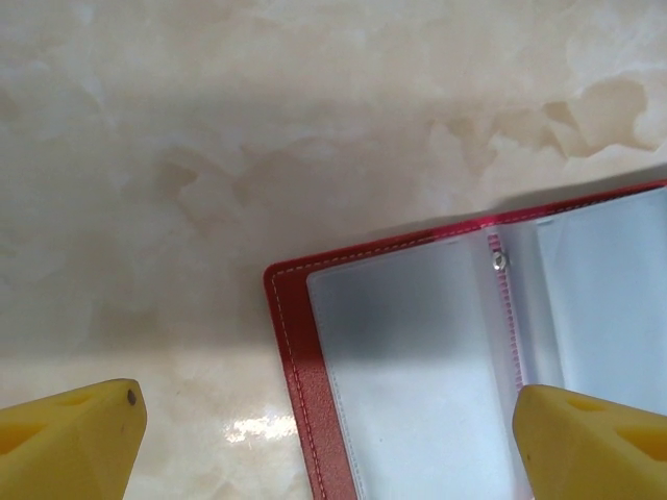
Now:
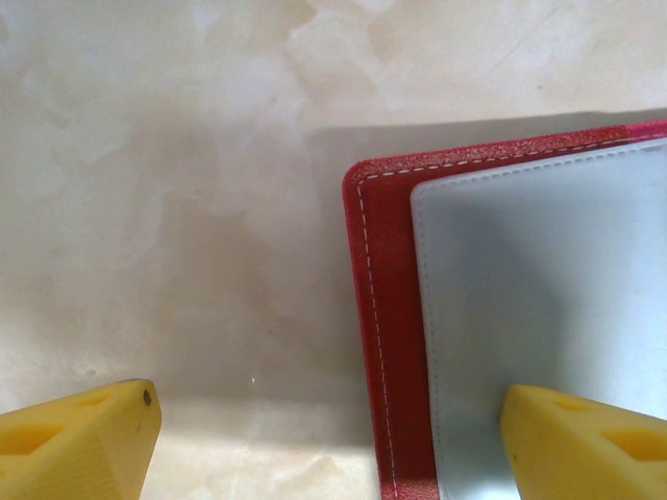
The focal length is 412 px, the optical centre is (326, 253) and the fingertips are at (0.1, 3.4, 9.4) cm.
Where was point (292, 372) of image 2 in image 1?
[197, 421]
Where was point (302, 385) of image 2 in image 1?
[205, 431]
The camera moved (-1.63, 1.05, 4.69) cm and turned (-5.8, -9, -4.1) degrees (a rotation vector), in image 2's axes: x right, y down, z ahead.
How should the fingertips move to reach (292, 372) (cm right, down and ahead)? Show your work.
Match in image 1: (197, 421)
Lens distortion: small
Corrected for the turn = (197, 421) rotated by (5.8, 9, 4.1) degrees = (259, 362)
Shift in x = 259 - 292 = -33 px
Pixels from centre = 259 - 326 = -67 px
Depth = (focal length * move right - pixels from centre * move ahead) / shift = (412 * (-1.63) - (-67) * 4.69) / (-33) = (-671.56 - (-314.23)) / (-33) = -357.33 / (-33) = 10.8 cm
Right of the camera = (x - centre x) * depth / focal length = (292 - 326) * 10.8 / 412 = -0.9 cm
Down from the camera = (y - centre y) * depth / focal length = (372 - 253) * 10.8 / 412 = 3.1 cm
From the fingertips = (right, down, depth) - fingertips = (-0.9, 3.1, 10.8) - (0.1, 3.4, 9.4) = (-1.0, -0.3, 1.4) cm
Would closing now pinch that exact spot? maybe
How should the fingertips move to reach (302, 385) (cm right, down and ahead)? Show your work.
Match in image 1: (205, 431)
Lens distortion: small
Corrected for the turn = (205, 431) rotated by (5.8, 9, 4.1) degrees = (266, 372)
Shift in x = 266 - 302 = -36 px
Pixels from centre = 266 - 326 = -60 px
Depth = (focal length * move right - pixels from centre * move ahead) / shift = (412 * (-1.63) - (-60) * 4.69) / (-36) = (-671.56 - (-281.4)) / (-36) = -390.16 / (-36) = 10.8 cm
Right of the camera = (x - centre x) * depth / focal length = (302 - 326) * 10.8 / 412 = -0.6 cm
Down from the camera = (y - centre y) * depth / focal length = (385 - 253) * 10.8 / 412 = 3.5 cm
From the fingertips = (right, down, depth) - fingertips = (-0.6, 3.5, 10.8) - (0.1, 3.4, 9.4) = (-0.7, 0.1, 1.4) cm
Would closing now pinch that exact spot? maybe
